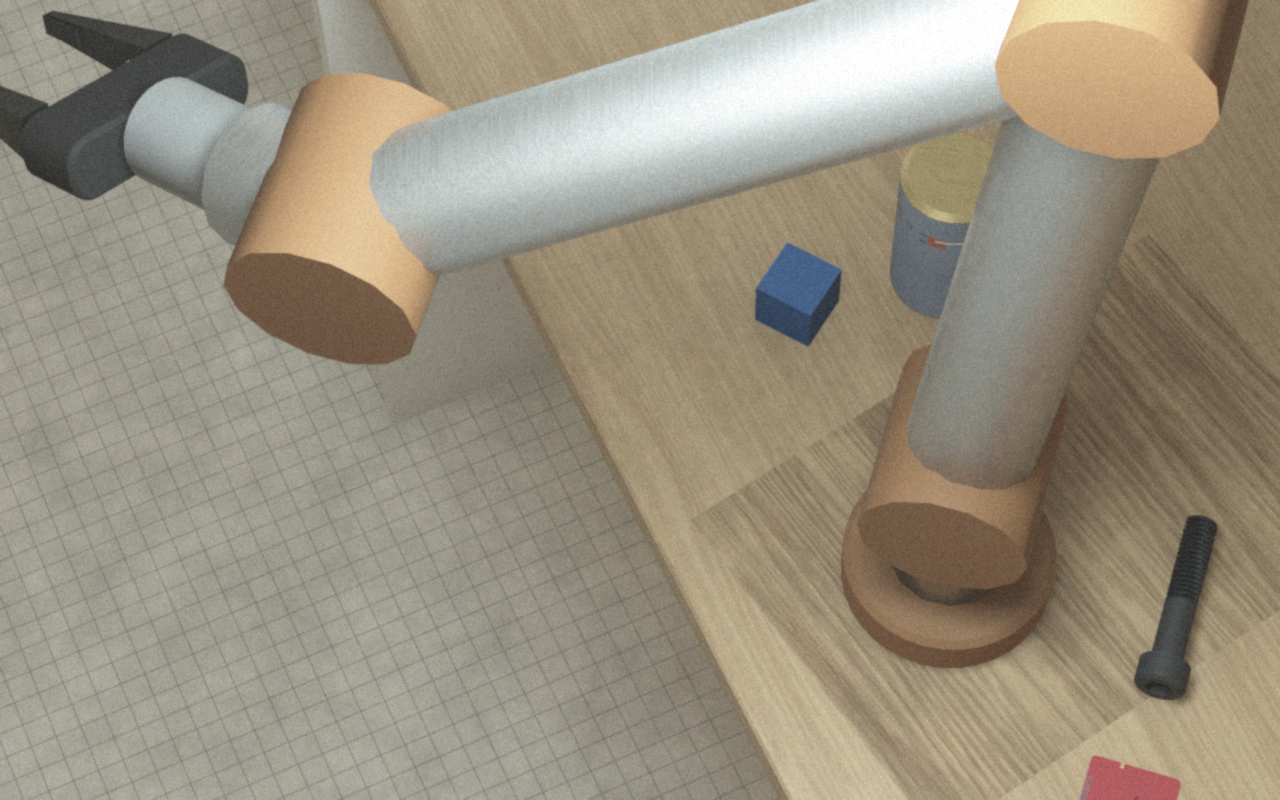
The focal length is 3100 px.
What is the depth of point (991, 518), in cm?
168.9
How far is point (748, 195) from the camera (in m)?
2.01
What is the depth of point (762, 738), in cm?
182.7
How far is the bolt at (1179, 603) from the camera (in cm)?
191.3
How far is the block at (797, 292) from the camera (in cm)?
198.0
